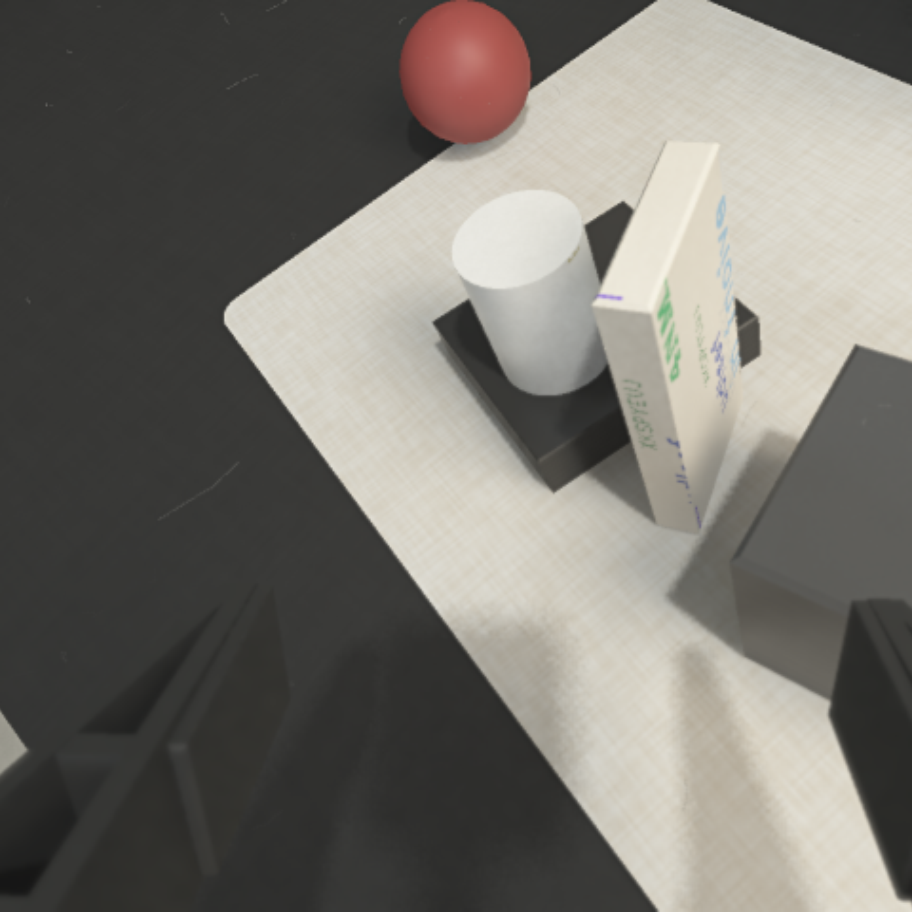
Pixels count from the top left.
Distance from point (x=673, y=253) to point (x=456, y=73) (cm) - 15.5 centimetres
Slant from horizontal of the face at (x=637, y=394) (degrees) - 90 degrees
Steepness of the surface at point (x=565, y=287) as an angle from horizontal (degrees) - 90 degrees
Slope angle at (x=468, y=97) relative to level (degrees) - 78 degrees
